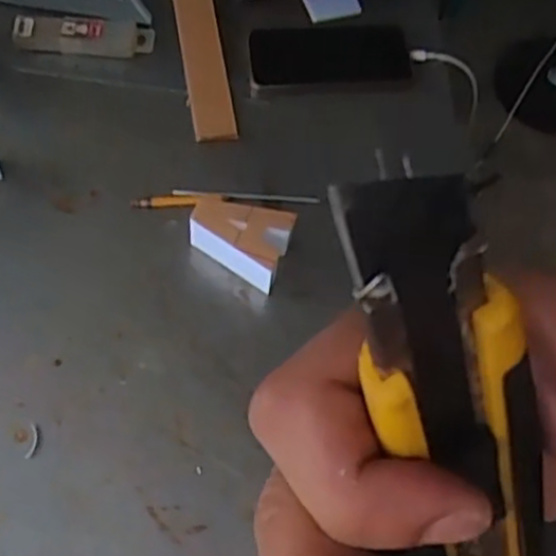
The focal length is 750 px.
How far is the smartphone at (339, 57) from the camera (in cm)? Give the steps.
Edge pixels: (249, 61), (410, 54)
True span parallel to the image plane ≈ 16.1 cm
Apparent span = √((410 − 249)² + (61 − 54)²) = 161 px
Depth = focal length × true span ÷ apparent span = 750 × 16.1 ÷ 161 = 75.0 cm
